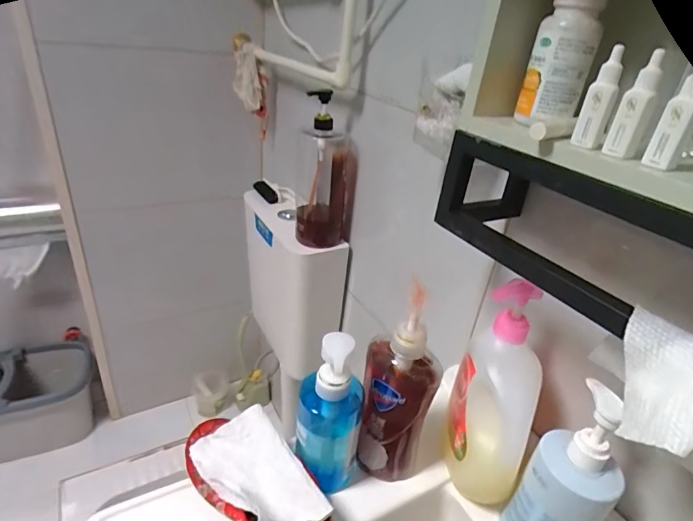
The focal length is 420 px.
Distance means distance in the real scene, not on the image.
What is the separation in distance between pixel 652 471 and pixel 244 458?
16.47 inches

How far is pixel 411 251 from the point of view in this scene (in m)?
0.86

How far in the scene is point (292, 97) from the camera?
3.324ft

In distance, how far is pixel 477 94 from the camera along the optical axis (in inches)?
15.24

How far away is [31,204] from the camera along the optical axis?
110.9cm

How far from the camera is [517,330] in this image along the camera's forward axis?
0.45m

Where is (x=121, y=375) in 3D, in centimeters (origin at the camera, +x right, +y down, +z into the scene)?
(-81.3, 41.6, 151.5)

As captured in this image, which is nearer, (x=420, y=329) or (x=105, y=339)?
(x=420, y=329)

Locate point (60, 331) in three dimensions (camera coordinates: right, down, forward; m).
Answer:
(-0.936, 0.231, 1.373)

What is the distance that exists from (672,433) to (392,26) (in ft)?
2.02

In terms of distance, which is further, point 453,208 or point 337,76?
point 337,76

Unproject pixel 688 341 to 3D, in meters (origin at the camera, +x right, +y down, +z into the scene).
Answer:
(0.221, 0.053, 0.272)

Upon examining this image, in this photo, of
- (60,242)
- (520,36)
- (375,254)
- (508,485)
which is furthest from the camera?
(60,242)

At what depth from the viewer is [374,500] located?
46.6cm

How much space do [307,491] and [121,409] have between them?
54.03 inches

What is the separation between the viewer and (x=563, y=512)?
38.5 centimetres

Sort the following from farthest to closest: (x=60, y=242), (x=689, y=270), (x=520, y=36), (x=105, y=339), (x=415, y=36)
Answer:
(x=105, y=339)
(x=60, y=242)
(x=415, y=36)
(x=689, y=270)
(x=520, y=36)

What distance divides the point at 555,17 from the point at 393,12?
0.34 m

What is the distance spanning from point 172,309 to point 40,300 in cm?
39.0

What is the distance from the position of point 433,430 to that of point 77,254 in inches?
50.68

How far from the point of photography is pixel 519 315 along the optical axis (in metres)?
0.45

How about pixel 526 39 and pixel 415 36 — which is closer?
pixel 526 39

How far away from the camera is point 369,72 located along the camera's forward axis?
2.305ft
